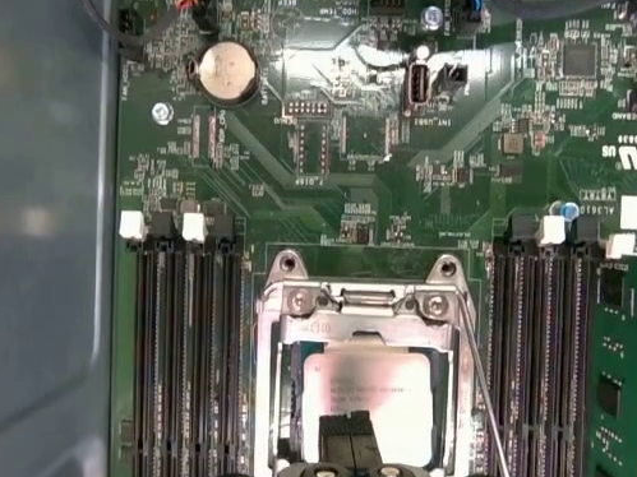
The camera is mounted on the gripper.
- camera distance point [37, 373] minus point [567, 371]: -3.2 centimetres
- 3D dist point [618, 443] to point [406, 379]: 6.6 centimetres
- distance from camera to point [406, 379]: 17.0 centimetres
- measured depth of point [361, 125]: 17.8 centimetres
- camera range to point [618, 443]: 15.5 centimetres
